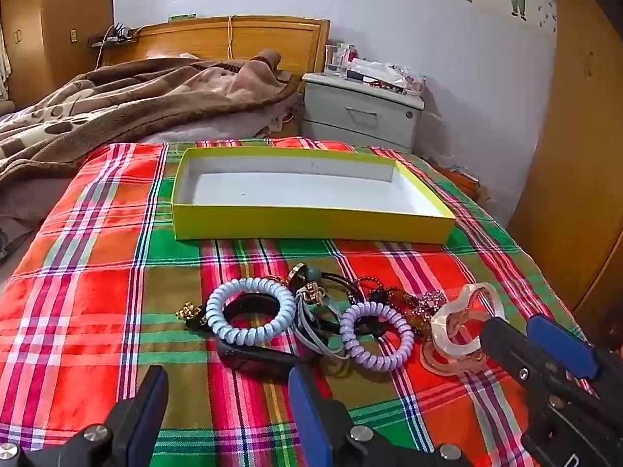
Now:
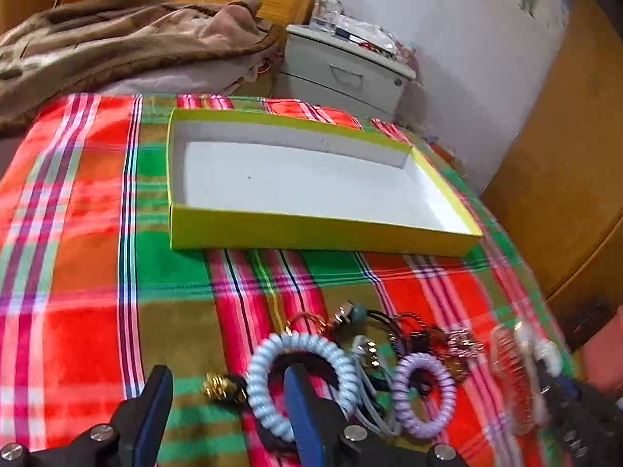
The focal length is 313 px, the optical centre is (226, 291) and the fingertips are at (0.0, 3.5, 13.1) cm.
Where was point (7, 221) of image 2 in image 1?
[60, 227]
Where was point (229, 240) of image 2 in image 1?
[217, 231]
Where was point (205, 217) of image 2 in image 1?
[196, 212]
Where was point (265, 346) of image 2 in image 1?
[226, 285]
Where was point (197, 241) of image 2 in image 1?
[195, 233]
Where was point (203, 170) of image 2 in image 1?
[210, 191]
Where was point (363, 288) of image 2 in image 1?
[326, 262]
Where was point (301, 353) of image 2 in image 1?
[255, 293]
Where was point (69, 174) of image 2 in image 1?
[109, 198]
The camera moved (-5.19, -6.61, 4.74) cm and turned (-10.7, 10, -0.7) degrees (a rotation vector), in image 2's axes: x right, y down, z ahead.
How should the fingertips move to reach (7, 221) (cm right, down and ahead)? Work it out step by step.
Same point in image 1: (60, 227)
Lens distortion: noticeable, but triangulation still works here
Without the rotation = (60, 227) rotated by (10.7, -10, 0.7) degrees = (-31, 147)
Shift in y = 147 − 221 = -74 px
Pixels from centre = 147 − 291 = -144 px
Depth = (focal length × move down − pixels from centre × move ahead) / shift = (313 × (-6.61) − (-144) × 4.74) / (-74) = (-2068.93 − (-682.56)) / (-74) = -1386.37 / (-74) = 18.7 cm
Right of the camera ≈ -16.3 cm
Down from the camera ≈ -5.2 cm
Offset = (right, down, depth) − fingertips = (-16.3, -5.2, 18.7) − (0.0, 3.5, 13.1) = (-16.3, -8.7, 5.6) cm
Would closing now pinch that exact spot? no
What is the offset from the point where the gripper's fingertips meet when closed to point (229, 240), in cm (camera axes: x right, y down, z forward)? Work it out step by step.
Same point in image 1: (217, 231)
Lens distortion: small
Without the rotation = (217, 231) rotated by (10.7, -10, 0.7) degrees = (160, 165)
Shift in y = 165 − 240 = -75 px
Pixels from centre = 165 − 291 = -126 px
Depth = (focal length × move down − pixels from centre × move ahead) / shift = (313 × (-6.61) − (-126) × 4.74) / (-75) = (-2068.93 − (-597.24)) / (-75) = -1471.69 / (-75) = 19.6 cm
Right of the camera = (x − centre x) × depth / focal length = (229 − 226) × 19.6 / 313 = 0.2 cm
Down from the camera = (y − centre y) × depth / focal length = (240 − 291) × 19.6 / 313 = -3.2 cm
Offset = (right, down, depth) − fingertips = (0.2, -3.2, 19.6) − (0.0, 3.5, 13.1) = (0.2, -6.7, 6.5) cm
Would closing now pinch that exact spot? no
